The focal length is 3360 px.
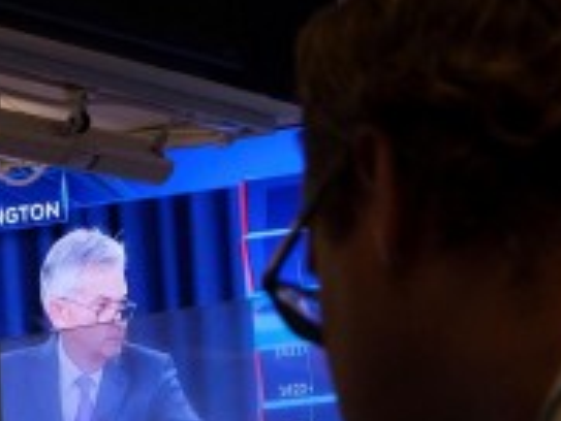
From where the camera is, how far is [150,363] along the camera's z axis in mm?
7226

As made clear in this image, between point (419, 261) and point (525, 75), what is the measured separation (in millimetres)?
94

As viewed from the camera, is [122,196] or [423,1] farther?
[122,196]

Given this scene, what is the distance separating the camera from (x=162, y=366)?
23.8 ft

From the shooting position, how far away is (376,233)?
141 cm

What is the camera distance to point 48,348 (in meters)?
6.86

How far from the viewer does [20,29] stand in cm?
531

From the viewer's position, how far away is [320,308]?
1495 mm

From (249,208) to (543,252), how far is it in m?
7.99

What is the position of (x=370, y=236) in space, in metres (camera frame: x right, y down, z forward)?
(0.04, 0.01, 1.42)

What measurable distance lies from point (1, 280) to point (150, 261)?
53 cm

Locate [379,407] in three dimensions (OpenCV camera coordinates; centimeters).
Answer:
(4, 8, 143)

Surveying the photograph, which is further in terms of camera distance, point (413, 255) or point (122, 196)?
point (122, 196)

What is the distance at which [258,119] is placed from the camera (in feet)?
20.2

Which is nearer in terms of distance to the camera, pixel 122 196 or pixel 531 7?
pixel 531 7

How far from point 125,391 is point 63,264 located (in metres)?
2.75

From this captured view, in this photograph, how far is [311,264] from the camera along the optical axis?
150 centimetres

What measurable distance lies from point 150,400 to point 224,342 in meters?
0.42

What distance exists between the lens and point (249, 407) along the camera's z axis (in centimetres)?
762

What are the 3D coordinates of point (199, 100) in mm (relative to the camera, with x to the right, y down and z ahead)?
(-143, -195, 5963)

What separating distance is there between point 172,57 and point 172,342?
1745 mm
